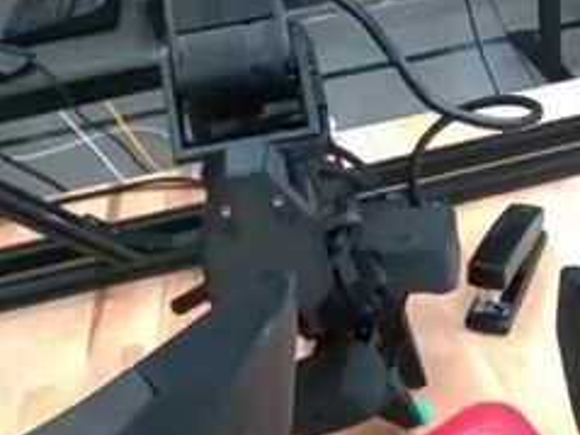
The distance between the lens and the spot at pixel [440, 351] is 54.9 cm.
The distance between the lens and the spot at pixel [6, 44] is 101.4 cm.
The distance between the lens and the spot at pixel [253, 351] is 8.0 cm.
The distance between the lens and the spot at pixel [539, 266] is 60.1 cm.
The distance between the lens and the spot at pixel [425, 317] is 57.9 cm.
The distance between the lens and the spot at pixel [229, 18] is 37.7 cm.
